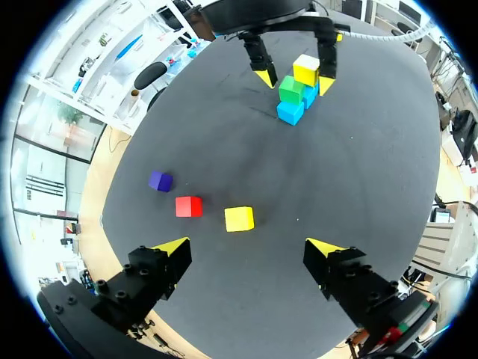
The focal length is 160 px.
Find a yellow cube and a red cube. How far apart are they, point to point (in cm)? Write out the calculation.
Yellow cube: at (240, 217), depth ≈ 19.4 cm
Red cube: at (188, 206), depth ≈ 21.8 cm
Offset across the image ≈ 7.7 cm
Depth offset = 21.8 − 19.4 = 2.4 cm
Straight-line distance = √(offset across the image² + depth offset²) = √(7.7² + 2.4²) = 8.1 cm
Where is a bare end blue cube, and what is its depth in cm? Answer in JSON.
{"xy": [289, 112], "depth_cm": 20.3}
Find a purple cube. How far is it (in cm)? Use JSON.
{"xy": [160, 181], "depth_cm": 24.5}
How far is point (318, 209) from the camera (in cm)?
19.6
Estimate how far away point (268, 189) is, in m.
0.220
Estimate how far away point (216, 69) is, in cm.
29.9
